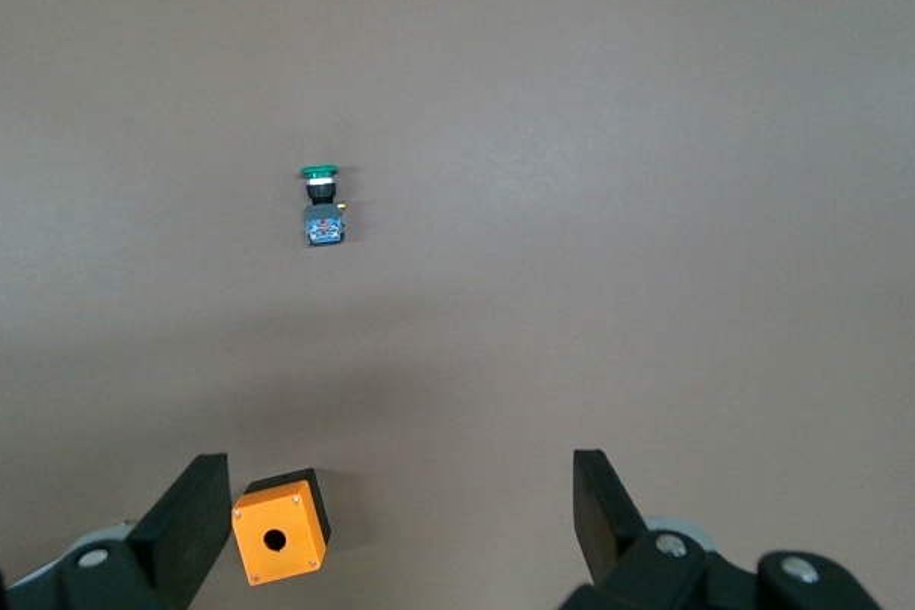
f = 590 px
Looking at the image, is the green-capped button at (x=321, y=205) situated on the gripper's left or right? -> left
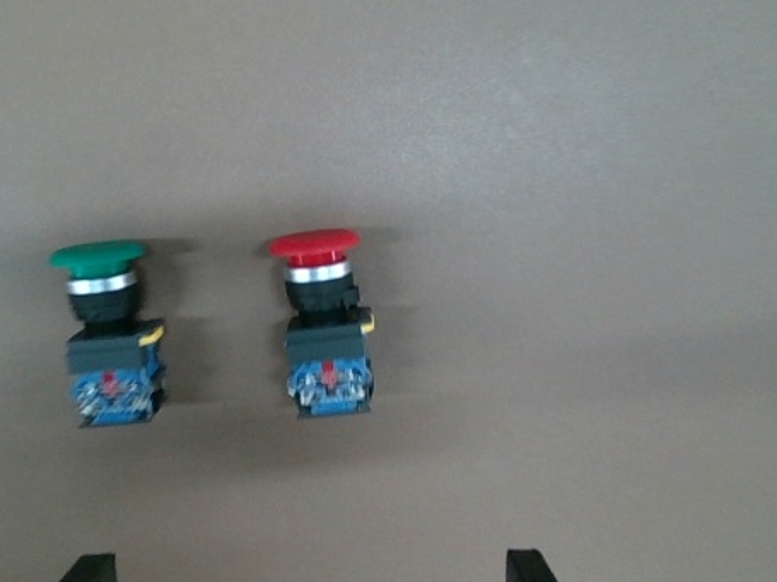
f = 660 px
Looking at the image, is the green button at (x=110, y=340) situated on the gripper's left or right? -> left
